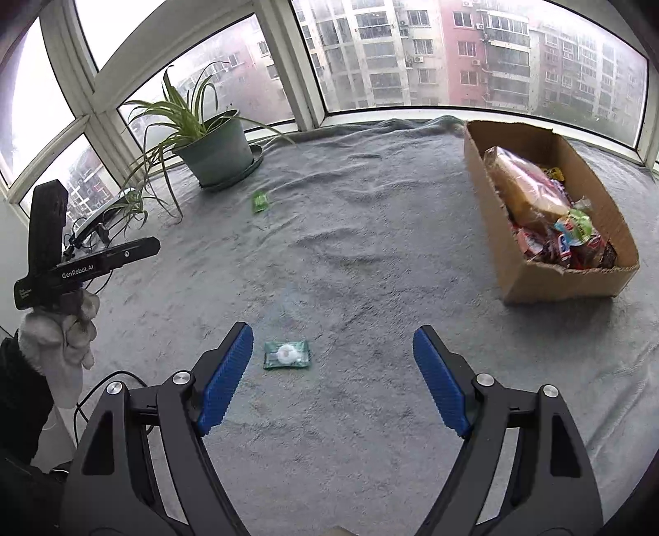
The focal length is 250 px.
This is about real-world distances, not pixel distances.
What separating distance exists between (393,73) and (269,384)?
0.525 m

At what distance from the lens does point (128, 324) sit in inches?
11.25

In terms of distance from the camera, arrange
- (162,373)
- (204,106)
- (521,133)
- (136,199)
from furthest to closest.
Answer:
(204,106) > (136,199) > (521,133) > (162,373)

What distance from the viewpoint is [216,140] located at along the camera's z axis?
1.192 feet

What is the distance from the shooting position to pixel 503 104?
1.129 ft

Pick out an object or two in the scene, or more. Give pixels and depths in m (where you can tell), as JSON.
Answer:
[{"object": "teal wrapped candy", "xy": [287, 354], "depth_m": 0.208}, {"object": "grey blanket", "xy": [371, 230], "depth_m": 0.276}, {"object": "cardboard box", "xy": [564, 276]}, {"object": "bread pack", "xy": [532, 189], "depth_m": 0.184}]

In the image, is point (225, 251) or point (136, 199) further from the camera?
point (136, 199)

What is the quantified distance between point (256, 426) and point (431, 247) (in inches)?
9.26

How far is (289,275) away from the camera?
0.875ft

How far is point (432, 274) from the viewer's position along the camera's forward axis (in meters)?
0.225

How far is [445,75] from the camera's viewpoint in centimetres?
34.6

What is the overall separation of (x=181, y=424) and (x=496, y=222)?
0.254 metres

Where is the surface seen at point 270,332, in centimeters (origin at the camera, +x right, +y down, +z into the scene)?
(-5.7, 6.9, 22.9)

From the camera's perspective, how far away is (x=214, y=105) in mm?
496

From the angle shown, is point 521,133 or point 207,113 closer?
point 521,133

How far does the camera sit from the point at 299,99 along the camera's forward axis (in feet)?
1.355

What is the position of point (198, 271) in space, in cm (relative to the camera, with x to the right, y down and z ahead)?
(-17.9, 1.6, 31.1)

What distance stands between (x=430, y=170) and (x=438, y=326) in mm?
224
